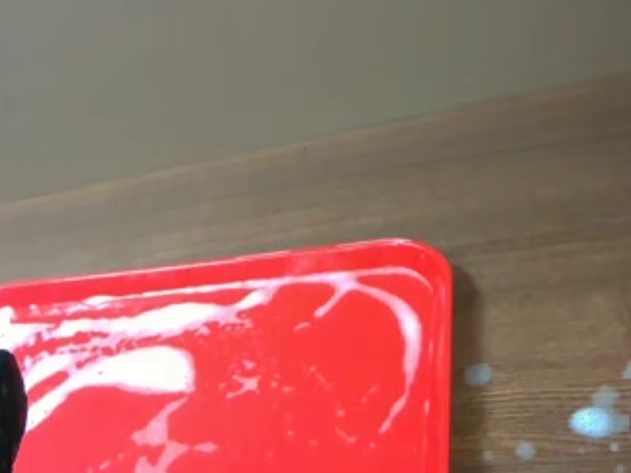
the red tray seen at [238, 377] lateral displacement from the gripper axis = 2.1 inches to the left
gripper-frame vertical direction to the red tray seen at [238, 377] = down
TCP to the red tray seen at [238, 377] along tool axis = 8.2 inches
